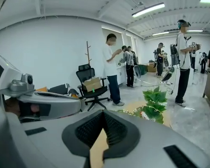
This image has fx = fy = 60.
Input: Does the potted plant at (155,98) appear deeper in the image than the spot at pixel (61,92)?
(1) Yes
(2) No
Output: (2) No
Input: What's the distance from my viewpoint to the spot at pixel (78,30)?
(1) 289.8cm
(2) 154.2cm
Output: (2) 154.2cm
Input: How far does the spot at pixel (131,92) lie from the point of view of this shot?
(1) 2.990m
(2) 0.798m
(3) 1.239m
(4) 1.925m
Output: (4) 1.925m
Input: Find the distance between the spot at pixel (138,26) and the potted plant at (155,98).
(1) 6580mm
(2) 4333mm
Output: (2) 4333mm
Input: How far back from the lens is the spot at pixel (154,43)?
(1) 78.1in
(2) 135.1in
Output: (2) 135.1in
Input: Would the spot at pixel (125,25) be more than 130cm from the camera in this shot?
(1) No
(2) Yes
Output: (2) Yes
